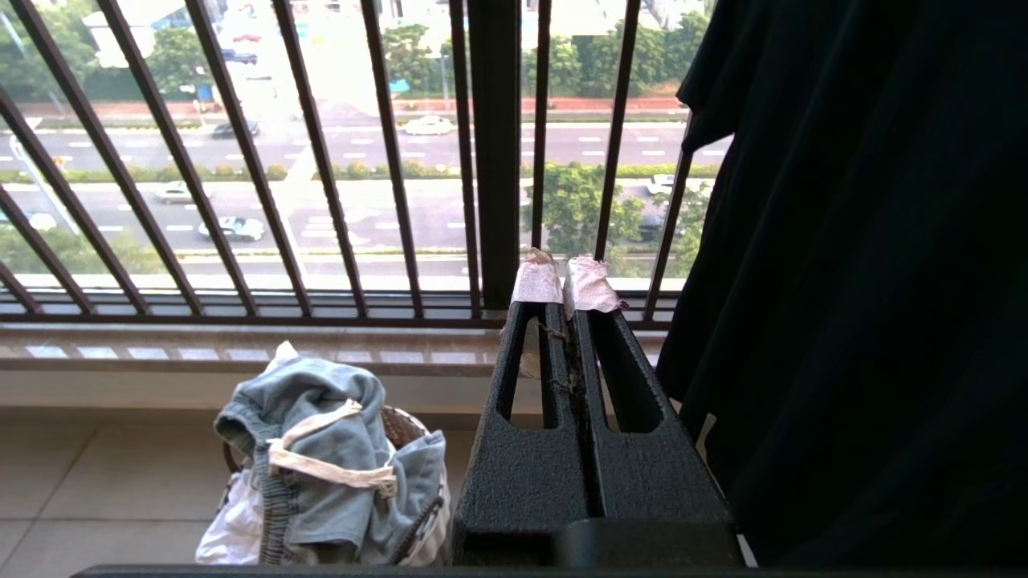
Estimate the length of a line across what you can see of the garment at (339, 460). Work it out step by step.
Actual span ≈ 29.4 cm
Edge pixels: (253, 460), (443, 461)
Span in the image = √((443 − 253)² + (461 − 460)²) = 190 px
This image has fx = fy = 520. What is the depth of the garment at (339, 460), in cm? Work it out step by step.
Depth = focal length × actual span ÷ span in the image = 520 × 29.4 ÷ 190 = 80.5 cm
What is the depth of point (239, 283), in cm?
111.7
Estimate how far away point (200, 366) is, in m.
1.175
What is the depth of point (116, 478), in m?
1.250
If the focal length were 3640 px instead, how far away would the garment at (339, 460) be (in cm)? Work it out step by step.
Depth = focal length × actual span ÷ span in the image = 3640 × 29.4 ÷ 190 = 563.2 cm
